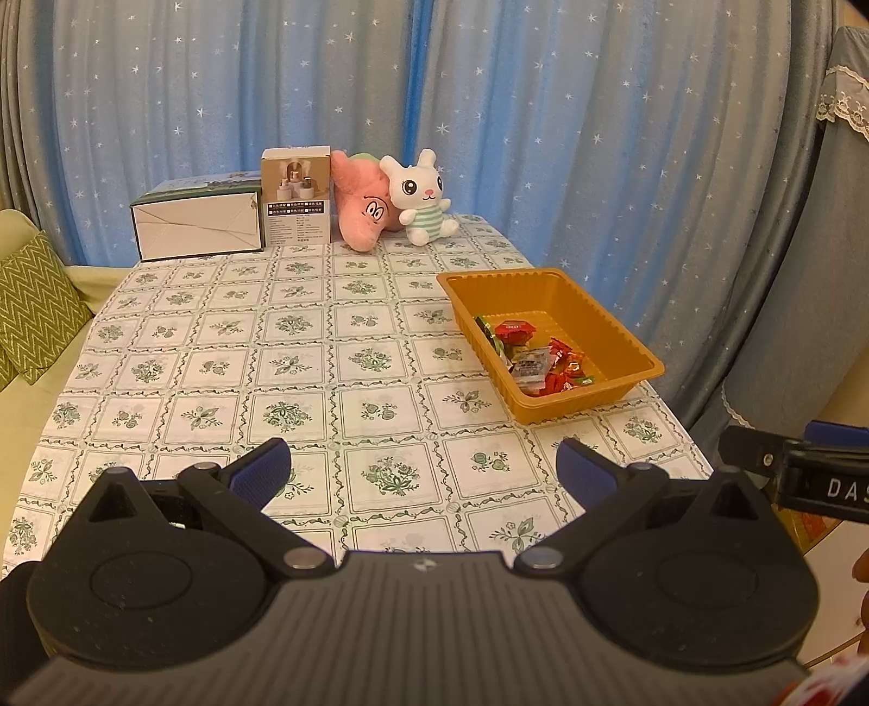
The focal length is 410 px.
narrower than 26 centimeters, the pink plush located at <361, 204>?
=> Yes
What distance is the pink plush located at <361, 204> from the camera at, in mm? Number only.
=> 767
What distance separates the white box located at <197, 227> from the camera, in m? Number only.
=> 0.680
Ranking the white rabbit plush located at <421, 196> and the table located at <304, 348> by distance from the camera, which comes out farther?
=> white rabbit plush
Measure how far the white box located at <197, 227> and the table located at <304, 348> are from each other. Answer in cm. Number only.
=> 39.9
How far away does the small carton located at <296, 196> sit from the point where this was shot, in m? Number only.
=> 0.721
